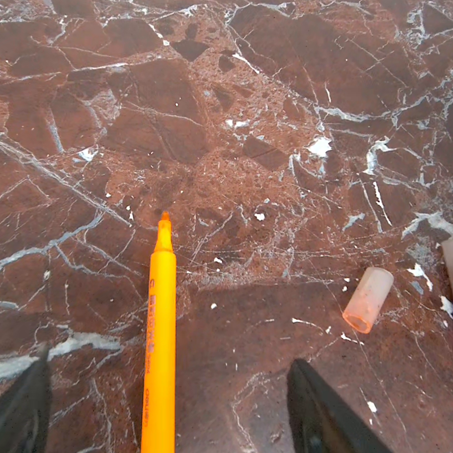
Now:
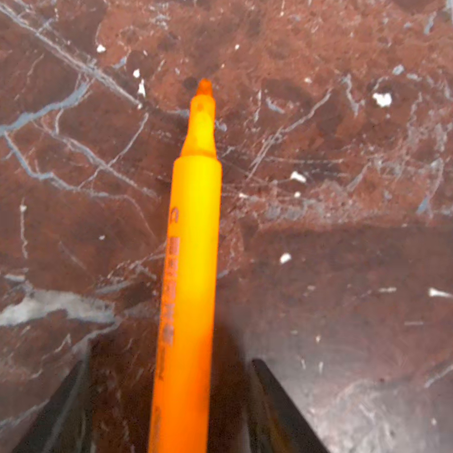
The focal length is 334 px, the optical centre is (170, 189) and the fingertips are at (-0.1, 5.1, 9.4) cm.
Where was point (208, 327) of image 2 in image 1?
[173, 345]
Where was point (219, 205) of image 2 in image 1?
[176, 278]
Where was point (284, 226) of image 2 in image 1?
[212, 288]
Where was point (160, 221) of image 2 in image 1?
[144, 289]
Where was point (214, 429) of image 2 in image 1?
[179, 406]
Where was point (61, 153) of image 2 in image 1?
[87, 254]
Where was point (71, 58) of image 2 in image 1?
[92, 200]
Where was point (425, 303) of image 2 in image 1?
[290, 326]
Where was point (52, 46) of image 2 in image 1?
[81, 194]
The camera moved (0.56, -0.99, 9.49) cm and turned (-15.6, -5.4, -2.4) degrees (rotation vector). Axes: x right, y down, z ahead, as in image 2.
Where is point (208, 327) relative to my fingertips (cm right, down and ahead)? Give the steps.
Match in image 1: (173, 345)
Lens distortion: small, but non-square pixels can throw off triangulation
Depth ≈ 9.2 cm
Right of the camera ≈ 1.1 cm
Down from the camera ≈ 3.5 cm
From the fingertips = (right, down, depth) − fingertips = (1.1, 3.5, 9.2) − (-0.1, 5.1, 9.4) = (1.2, -1.6, -0.2) cm
Between the fingers? maybe
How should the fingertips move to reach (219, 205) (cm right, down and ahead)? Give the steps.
Match in image 1: (176, 278)
Lens distortion: small, but non-square pixels can throw off triangulation
Depth ≈ 10.0 cm
Right of the camera = (x − centre x) × depth ÷ focal length = (219 − 170) × 10.0 ÷ 334 = 1.5 cm
Down from the camera = (y − centre y) × depth ÷ focal length = (205 − 189) × 10.0 ÷ 334 = 0.5 cm
From the fingertips = (right, down, depth) − fingertips = (1.5, 0.5, 10.0) − (-0.1, 5.1, 9.4) = (1.6, -4.6, 0.6) cm
Between the fingers? no
